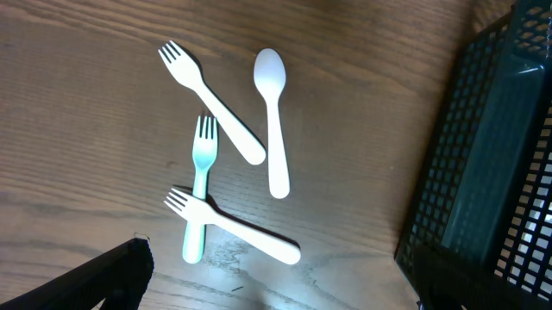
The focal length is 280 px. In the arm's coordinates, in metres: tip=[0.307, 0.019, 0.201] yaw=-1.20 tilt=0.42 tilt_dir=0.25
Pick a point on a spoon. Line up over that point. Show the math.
Spoon: at (269, 71)
Spot straight below the gripper: (266, 178)
Offset right in the image ≈ 0.001 m
Offset up in the image ≈ 0.114 m
Image right, in the arm's axes = (cos(yaw), sin(yaw)) = (cos(-1.20), sin(-1.20)) = (0.362, -0.932)
Image up, in the arm's axes = (-sin(yaw), cos(yaw)) = (0.932, 0.362)
Move = offset right × image right + offset up × image up = 0.001 × (0.362, -0.932) + 0.114 × (0.932, 0.362) = (0.107, 0.040) m
New position = tip + move = (0.307, 0.019) + (0.107, 0.040) = (0.414, 0.059) m
Length of the move = √(0.107² + 0.040²) = 0.114 m
Lined up before moving (within 0.02 m)? 0.114 ≥ 0.02, so no
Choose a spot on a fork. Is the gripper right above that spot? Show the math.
Fork: at (183, 67)
Spot straight below the gripper: (266, 178)
Offset right in the image ≈ -0.088 m
Offset up in the image ≈ 0.118 m
Image right, in the arm's axes = (cos(yaw), sin(yaw)) = (cos(-1.20), sin(-1.20)) = (0.362, -0.932)
Image up, in the arm's axes = (-sin(yaw), cos(yaw)) = (0.932, 0.362)
Move = offset right × image right + offset up × image up = -0.088 × (0.362, -0.932) + 0.118 × (0.932, 0.362) = (0.078, 0.125) m
New position = tip + move = (0.307, 0.019) + (0.078, 0.125) = (0.385, 0.144) m
Length of the move = √(0.078² + 0.125²) = 0.147 m
Lined up (within 0.02 m)? 0.147 ≥ 0.02, so no
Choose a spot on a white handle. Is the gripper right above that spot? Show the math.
White handle: at (246, 142)
Spot straight below the gripper: (266, 178)
Offset right in the image ≈ -0.022 m
Offset up in the image ≈ 0.040 m
Image right, in the arm's axes = (cos(yaw), sin(yaw)) = (cos(-1.20), sin(-1.20)) = (0.362, -0.932)
Image up, in the arm's axes = (-sin(yaw), cos(yaw)) = (0.932, 0.362)
Move = offset right × image right + offset up × image up = -0.022 × (0.362, -0.932) + 0.040 × (0.932, 0.362) = (0.029, 0.035) m
New position = tip + move = (0.307, 0.019) + (0.029, 0.035) = (0.336, 0.054) m
Length of the move = √(0.029² + 0.035²) = 0.045 m
Lined up (within 0.02 m)? 0.045 ≥ 0.02, so no
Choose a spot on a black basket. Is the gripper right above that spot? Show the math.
Black basket: at (479, 213)
Spot straight below the gripper: (266, 178)
Offset right in the image ≈ 0.243 m
Offset up in the image ≈ -0.038 m
Image right, in the arm's axes = (cos(yaw), sin(yaw)) = (cos(-1.20), sin(-1.20)) = (0.362, -0.932)
Image up, in the arm's axes = (-sin(yaw), cos(yaw)) = (0.932, 0.362)
Move = offset right × image right + offset up × image up = 0.243 × (0.362, -0.932) + (-0.038) × (0.932, 0.362) = (0.053, -0.240) m
New position = tip + move = (0.307, 0.019) + (0.053, -0.240) = (0.360, -0.221) m
Length of the move = √(0.053² + (-0.240)²) = 0.246 m
Lined up (within 0.02 m)? 0.246 ≥ 0.02, so no
